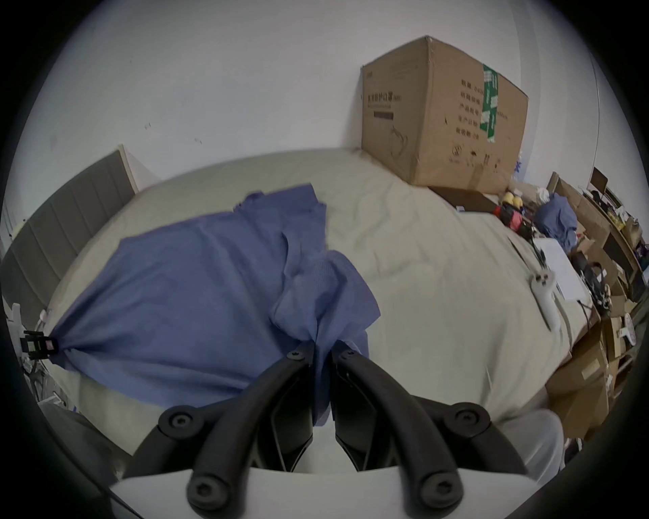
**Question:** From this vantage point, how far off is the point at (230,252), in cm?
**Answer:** The depth is 29.1 cm.

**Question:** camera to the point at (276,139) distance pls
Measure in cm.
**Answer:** Looks like 90.3 cm.

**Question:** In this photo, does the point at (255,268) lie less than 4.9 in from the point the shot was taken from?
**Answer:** No

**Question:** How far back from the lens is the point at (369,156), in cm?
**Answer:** Close to 76.2 cm.

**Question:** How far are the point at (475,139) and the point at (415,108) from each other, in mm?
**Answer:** That's roughly 228 mm.

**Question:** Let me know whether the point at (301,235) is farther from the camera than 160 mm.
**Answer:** Yes

